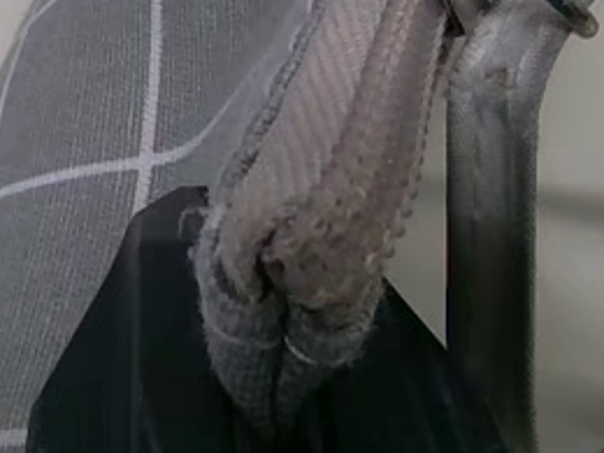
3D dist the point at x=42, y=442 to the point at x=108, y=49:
3.7 inches
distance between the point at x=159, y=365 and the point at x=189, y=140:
2.3 inches
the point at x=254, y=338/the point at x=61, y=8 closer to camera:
the point at x=254, y=338
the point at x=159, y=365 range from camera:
2.5 inches
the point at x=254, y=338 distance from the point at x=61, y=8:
4.7 inches
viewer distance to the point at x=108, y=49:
5.7 inches
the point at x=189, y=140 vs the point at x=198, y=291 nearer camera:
the point at x=198, y=291
